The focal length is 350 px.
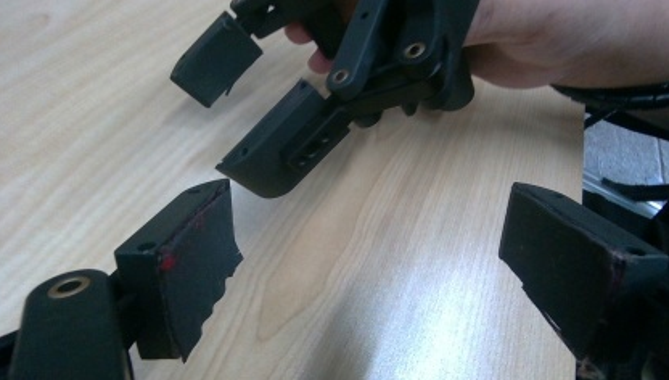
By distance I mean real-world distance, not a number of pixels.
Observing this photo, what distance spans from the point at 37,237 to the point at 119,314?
11.8cm

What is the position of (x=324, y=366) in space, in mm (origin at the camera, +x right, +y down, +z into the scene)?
(-4, 69, 135)

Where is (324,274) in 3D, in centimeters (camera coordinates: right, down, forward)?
(-0.5, 3.8, 15.7)

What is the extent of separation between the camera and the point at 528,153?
228mm

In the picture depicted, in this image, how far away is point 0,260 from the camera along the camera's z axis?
13.6 cm

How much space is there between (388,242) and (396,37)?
9.5 cm

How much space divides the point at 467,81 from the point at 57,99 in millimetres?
217

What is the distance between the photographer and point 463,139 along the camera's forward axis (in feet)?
0.737

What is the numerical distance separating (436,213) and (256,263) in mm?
97

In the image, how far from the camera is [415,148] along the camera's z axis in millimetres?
212

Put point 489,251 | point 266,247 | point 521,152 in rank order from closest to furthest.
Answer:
point 266,247
point 489,251
point 521,152

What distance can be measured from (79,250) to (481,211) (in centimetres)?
19.4

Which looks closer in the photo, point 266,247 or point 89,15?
point 266,247

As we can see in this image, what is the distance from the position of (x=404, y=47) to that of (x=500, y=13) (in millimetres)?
56

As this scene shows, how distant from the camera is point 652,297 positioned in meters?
0.064

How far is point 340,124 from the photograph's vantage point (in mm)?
112

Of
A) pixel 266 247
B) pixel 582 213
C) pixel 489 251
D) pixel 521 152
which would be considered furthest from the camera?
pixel 521 152

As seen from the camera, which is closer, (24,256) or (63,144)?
(24,256)

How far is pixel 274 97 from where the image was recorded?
215 mm

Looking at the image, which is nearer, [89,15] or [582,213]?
[582,213]

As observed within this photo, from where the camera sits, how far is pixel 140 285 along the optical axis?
6.5 cm

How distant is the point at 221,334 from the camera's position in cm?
13.5

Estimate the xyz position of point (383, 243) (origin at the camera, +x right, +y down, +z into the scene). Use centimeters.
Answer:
(2.4, 2.6, 17.1)
